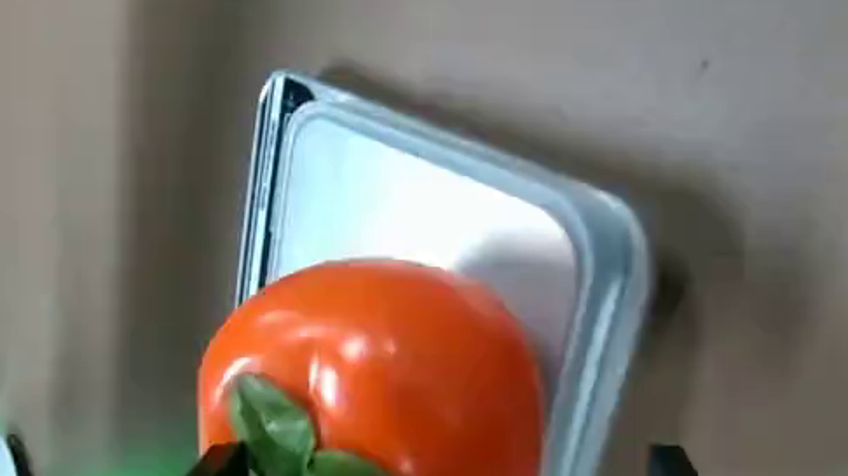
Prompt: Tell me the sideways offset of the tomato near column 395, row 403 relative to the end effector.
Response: 1.1 cm left, roughly.

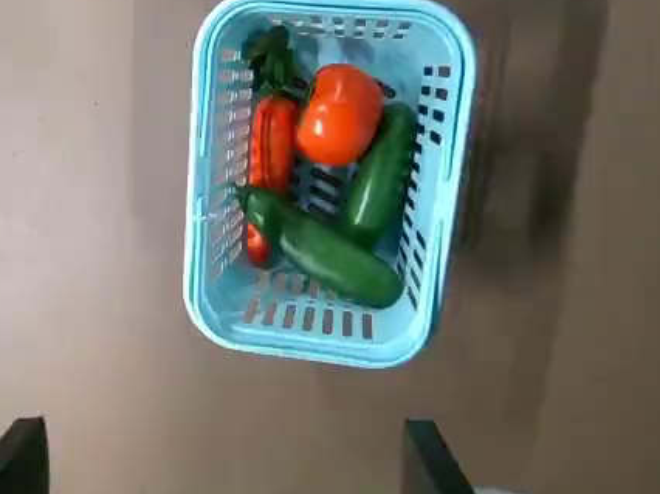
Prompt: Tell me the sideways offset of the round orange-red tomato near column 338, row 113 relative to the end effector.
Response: 7.1 cm right, roughly.

